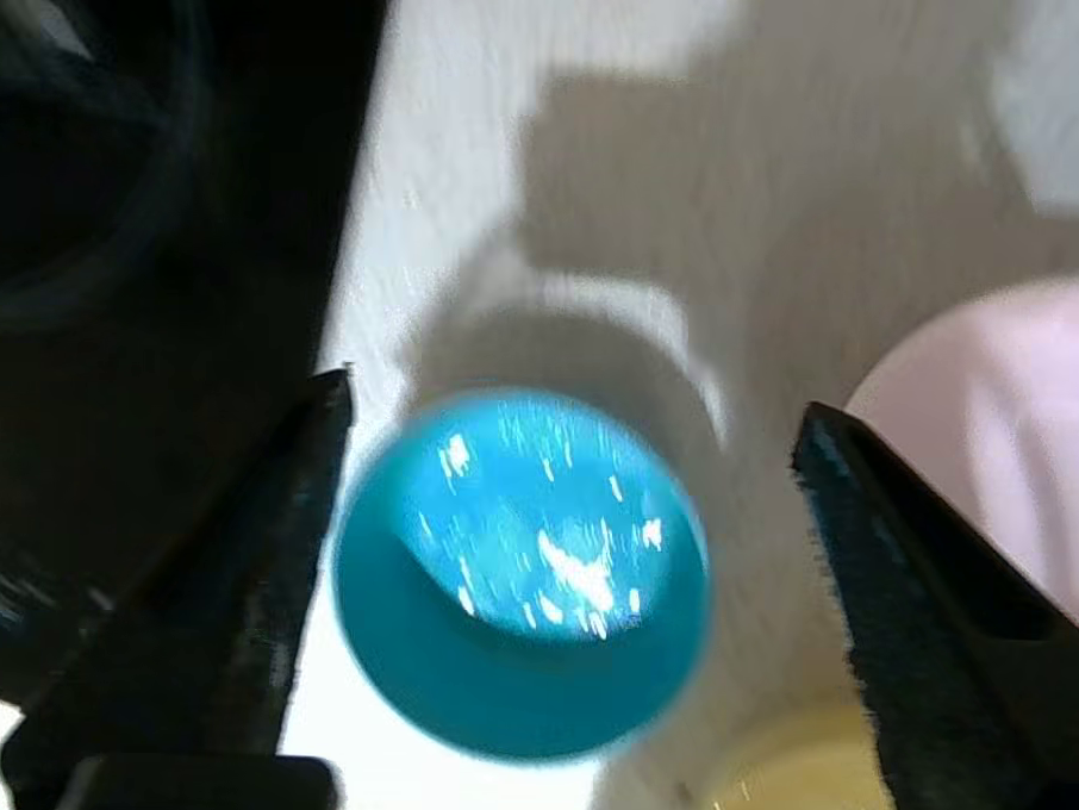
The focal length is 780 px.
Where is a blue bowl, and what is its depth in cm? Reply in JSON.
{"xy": [521, 585], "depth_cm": 27.2}
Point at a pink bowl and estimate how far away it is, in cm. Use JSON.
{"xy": [1071, 478], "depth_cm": 24.0}
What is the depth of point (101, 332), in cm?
29.5
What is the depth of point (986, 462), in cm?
24.5
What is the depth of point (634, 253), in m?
0.257
